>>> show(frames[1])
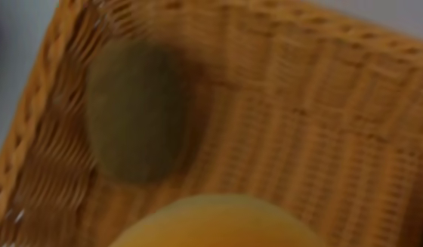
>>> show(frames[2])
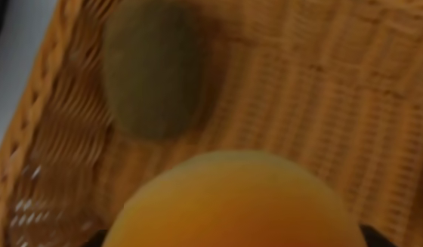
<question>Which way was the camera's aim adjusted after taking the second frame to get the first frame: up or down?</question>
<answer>up</answer>
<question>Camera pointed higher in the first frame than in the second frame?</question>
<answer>yes</answer>
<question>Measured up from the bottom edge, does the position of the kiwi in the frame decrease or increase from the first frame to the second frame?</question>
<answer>increase</answer>
